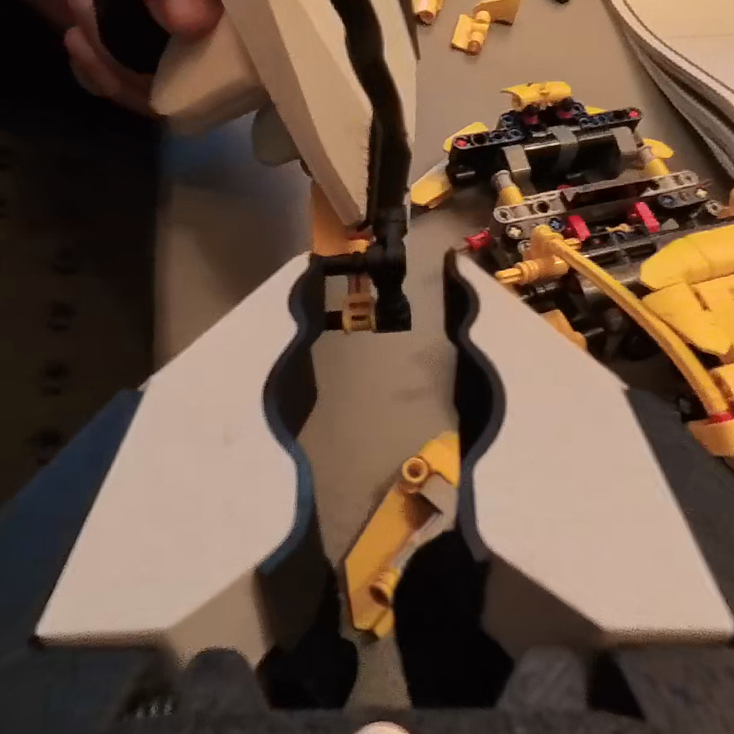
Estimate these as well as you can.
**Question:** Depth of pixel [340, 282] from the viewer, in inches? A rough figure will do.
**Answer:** Roughly 7 in.

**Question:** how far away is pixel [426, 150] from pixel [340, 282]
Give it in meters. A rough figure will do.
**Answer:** About 0.11 m.

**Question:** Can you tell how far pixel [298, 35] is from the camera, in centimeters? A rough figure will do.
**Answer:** Pixel [298, 35] sits about 14 cm away.

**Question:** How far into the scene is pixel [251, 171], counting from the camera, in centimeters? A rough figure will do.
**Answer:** Its depth is about 26 cm.

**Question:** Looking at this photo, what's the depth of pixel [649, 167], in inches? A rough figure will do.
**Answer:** The camera is 10 in from pixel [649, 167].

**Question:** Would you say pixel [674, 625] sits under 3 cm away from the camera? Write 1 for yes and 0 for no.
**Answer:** 0

